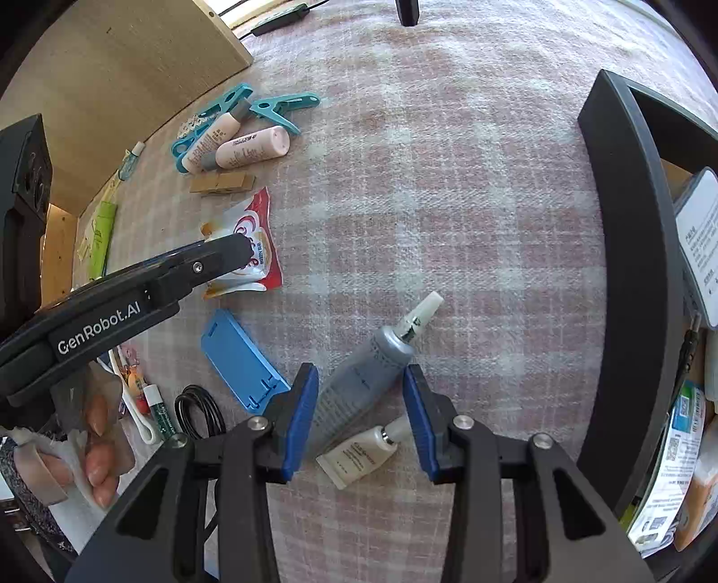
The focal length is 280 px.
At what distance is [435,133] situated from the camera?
130 millimetres

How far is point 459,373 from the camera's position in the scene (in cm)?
12.5

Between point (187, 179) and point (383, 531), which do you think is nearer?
point (383, 531)

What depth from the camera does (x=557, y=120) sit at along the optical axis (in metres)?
0.104

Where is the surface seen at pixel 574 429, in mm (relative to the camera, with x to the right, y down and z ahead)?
(113, 69, 101)

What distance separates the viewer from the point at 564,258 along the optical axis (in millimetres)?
108

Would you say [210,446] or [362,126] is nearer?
[210,446]

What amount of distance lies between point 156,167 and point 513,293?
355mm

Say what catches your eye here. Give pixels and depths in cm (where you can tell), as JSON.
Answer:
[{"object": "black open-topped storage box", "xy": [628, 269]}, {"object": "small cream tube", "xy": [359, 455], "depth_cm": 13.2}, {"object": "white nozzle", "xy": [421, 315], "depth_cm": 12.5}]

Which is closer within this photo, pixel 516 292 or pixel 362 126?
pixel 516 292

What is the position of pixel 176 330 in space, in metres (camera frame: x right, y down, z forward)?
(-0.155, 0.026, 0.197)

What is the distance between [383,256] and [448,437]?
0.305ft

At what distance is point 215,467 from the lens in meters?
0.062

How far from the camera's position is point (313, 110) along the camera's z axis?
15.7 centimetres

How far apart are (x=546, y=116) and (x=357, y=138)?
0.385 ft

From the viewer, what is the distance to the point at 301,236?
0.510 feet

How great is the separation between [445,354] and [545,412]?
63mm

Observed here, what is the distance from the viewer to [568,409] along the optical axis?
10.4 centimetres
